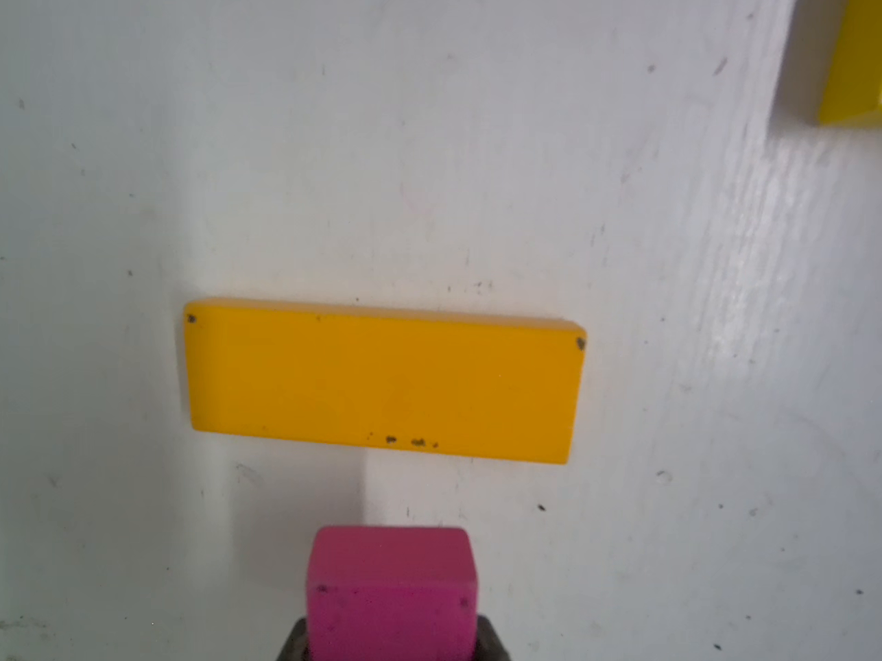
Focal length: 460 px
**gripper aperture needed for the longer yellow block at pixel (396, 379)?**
3.0 cm

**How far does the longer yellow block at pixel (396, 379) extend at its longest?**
8.9 cm

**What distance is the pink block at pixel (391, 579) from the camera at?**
7.3 cm

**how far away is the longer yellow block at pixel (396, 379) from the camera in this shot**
10.4 cm

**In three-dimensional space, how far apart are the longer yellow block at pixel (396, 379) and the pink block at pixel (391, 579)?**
4.3 cm

